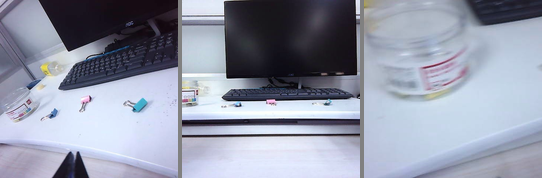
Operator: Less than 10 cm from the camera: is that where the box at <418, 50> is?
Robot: no
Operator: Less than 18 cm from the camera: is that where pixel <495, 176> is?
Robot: no
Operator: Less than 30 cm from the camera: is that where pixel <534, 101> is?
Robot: yes
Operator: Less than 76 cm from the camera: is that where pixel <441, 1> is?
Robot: yes
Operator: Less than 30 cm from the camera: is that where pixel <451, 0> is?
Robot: no
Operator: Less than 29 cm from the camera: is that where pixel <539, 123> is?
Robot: yes
